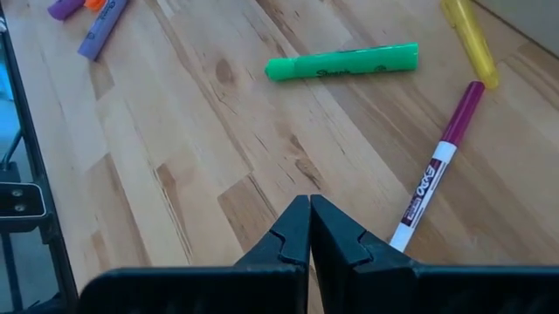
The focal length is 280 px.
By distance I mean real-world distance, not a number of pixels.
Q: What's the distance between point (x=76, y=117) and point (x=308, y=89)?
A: about 288 mm
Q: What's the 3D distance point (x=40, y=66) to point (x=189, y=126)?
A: about 278 mm
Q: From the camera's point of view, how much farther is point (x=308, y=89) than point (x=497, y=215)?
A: about 61 mm
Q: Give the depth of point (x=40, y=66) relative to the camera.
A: about 383 mm
